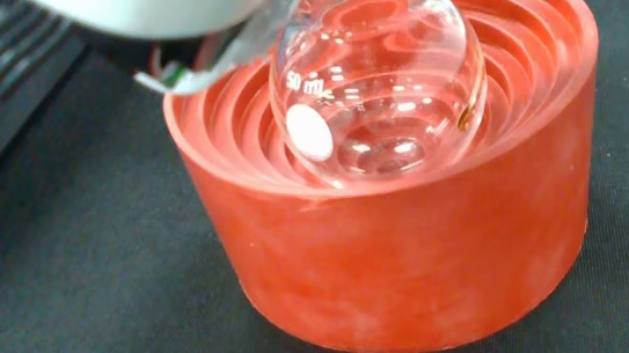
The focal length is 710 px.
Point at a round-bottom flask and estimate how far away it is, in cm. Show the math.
Position in the image: (379, 74)
Endpoints: (269, 74), (483, 61)
Size in the image = sqrt((483 - 269)**2 + (74 - 61)**2) = 214 px
True size ~ 4.7 cm
Depth = focal length * true size / size in the image = 710 * 4.7 / 214 = 15.6 cm
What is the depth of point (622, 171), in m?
0.186
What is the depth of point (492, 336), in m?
0.156
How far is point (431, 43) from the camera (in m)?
0.148
